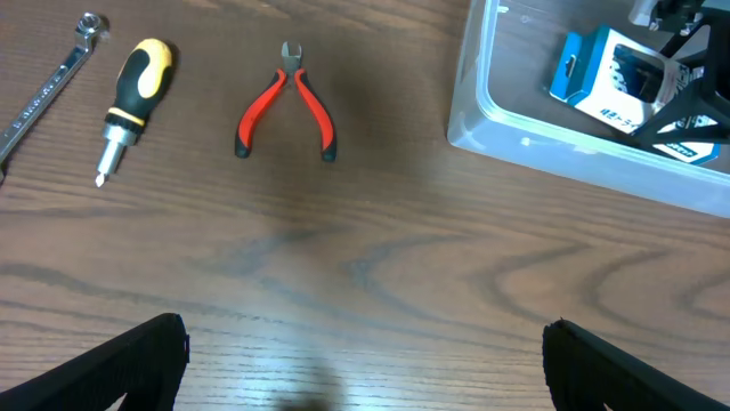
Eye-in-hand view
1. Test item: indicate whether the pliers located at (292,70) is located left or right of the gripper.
left
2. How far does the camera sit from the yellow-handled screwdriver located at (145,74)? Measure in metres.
0.28 meters
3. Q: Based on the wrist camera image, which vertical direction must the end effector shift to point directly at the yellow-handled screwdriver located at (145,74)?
up
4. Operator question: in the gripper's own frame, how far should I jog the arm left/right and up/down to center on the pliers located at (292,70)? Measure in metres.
left by 0.06 meters, up by 0.04 meters
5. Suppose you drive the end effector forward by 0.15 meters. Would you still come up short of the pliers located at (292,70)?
yes
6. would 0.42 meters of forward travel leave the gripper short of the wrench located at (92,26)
no
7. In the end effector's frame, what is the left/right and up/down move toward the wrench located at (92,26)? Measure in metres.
left by 0.22 meters, up by 0.07 meters
